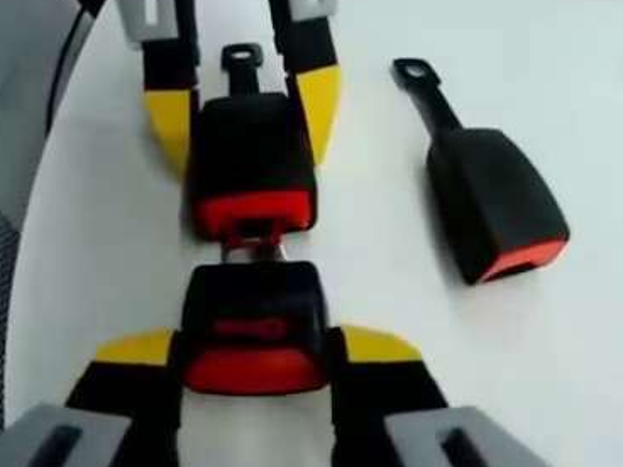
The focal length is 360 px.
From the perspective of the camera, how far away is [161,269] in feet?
0.473

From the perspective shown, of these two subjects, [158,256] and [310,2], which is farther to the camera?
[158,256]

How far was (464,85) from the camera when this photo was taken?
0.706 ft

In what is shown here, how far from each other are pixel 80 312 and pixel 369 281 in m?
0.125

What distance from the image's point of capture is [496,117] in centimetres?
20.2

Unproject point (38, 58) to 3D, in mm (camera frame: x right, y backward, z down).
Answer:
(-219, -200, -137)

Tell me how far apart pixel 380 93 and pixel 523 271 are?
132mm

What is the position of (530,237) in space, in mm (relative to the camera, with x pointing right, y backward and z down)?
(89, -125, 6)

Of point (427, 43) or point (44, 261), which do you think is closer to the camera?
point (44, 261)

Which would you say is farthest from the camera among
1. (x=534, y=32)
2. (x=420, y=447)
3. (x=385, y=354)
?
(x=534, y=32)

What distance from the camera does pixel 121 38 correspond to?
0.775 feet

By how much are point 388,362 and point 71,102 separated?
0.811ft

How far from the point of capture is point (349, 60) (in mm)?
222

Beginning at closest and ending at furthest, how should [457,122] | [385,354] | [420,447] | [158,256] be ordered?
[420,447] → [385,354] → [158,256] → [457,122]

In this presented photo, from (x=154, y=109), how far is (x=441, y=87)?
0.585ft

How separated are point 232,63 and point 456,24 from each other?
20.6cm

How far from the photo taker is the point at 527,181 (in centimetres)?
14.0

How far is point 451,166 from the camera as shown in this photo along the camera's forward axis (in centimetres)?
15.0

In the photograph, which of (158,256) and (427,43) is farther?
(427,43)

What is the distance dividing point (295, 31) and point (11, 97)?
0.220 meters

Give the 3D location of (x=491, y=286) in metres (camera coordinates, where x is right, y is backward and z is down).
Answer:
(0.083, -0.148, 0.027)

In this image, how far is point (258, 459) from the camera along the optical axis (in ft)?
0.365

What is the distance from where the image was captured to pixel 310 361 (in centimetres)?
10.9
